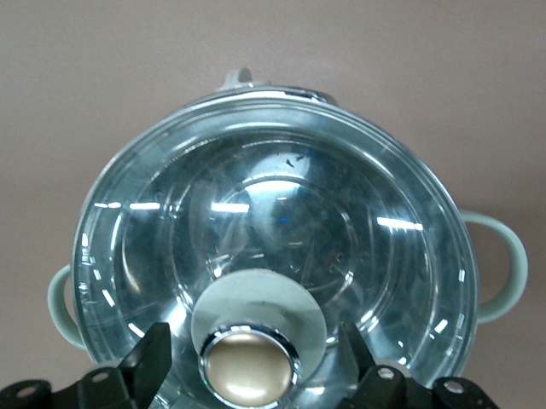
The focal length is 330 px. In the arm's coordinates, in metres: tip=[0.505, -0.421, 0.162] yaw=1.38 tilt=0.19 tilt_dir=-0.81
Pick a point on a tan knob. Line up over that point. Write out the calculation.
Tan knob: pixel (248, 369)
Where the gripper would land: (254, 333)
Offset right in the picture ≈ 0.001 m
Offset up in the picture ≈ -0.003 m
Picture right, in the arm's axes = (cos(yaw), sin(yaw)) = (cos(1.38), sin(1.38)) = (0.190, 0.982)
Picture up, in the arm's axes = (-sin(yaw), cos(yaw)) = (-0.982, 0.190)
Move = offset right × picture right + offset up × picture up = 0.001 × (0.190, 0.982) + (-0.003) × (-0.982, 0.190) = (0.003, 0.000) m
Target = tip + move = (0.505, -0.421) + (0.003, 0.000) = (0.508, -0.421) m
Length of the move = √(0.003² + 0.000²) = 0.003 m
Lined up before moving (within 0.02 m)? 0.003 < 0.02, so yes
